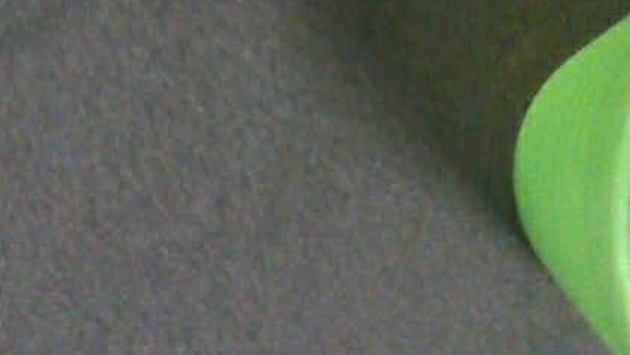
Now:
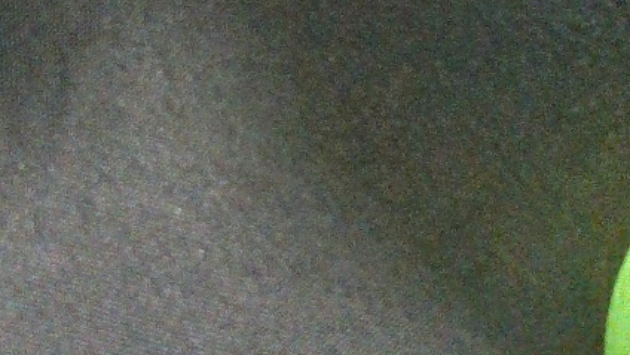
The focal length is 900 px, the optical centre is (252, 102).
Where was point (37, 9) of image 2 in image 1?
out of view
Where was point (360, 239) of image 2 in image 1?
[363, 84]
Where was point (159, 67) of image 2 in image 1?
out of view
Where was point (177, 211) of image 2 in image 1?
[244, 55]
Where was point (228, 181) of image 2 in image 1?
[279, 39]
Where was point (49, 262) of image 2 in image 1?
[157, 81]
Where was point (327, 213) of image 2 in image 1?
[343, 65]
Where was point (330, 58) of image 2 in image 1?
out of view
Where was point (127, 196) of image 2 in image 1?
[212, 43]
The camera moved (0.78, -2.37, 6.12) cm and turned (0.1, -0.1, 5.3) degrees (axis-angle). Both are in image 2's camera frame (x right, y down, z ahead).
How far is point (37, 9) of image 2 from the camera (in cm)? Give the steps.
Same point in image 1: out of view, so can't triangulate
Estimated depth ~ 12.1 cm
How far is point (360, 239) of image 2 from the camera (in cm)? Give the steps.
Same point in image 1: (363, 84)
Lens distortion: small
With the camera's turn undone = (363, 84) rotated by (-0.1, 0.1, -5.3) degrees = (363, 75)
Shift in y = 75 - 239 = -164 px
Pixels from centre = 75 - 102 = -27 px
Depth = (focal length * move down - pixels from centre * move ahead) / shift = (900 * (-2.37) - (-27) * 6.12) / (-164) = (-2133 - (-165.24)) / (-164) = -1967.76 / (-164) = 12.0 cm
